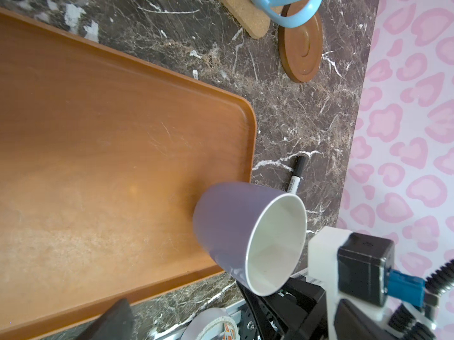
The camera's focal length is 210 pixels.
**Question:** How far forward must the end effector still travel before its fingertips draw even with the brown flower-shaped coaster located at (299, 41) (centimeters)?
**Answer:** The brown flower-shaped coaster located at (299, 41) is 33.0 centimeters ahead.

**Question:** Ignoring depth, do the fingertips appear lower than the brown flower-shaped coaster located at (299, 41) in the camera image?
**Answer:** Yes.

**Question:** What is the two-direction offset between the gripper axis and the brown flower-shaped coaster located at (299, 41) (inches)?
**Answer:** The alignment correction needed for the brown flower-shaped coaster located at (299, 41) in gripper coordinates is 4.4 inches to the right and 5.1 inches up.

